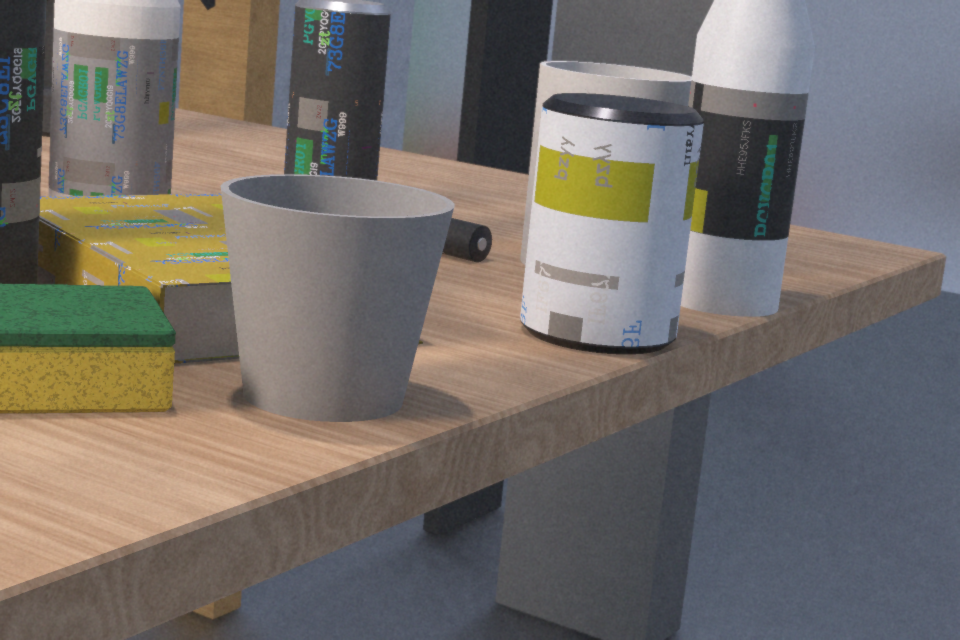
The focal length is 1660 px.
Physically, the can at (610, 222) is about 11.9 centimetres in length.
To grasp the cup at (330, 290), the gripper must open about 7.3 centimetres.
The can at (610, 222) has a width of 7.2 centimetres.
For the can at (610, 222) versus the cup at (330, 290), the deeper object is the can.
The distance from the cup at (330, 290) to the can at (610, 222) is 18.2 centimetres.
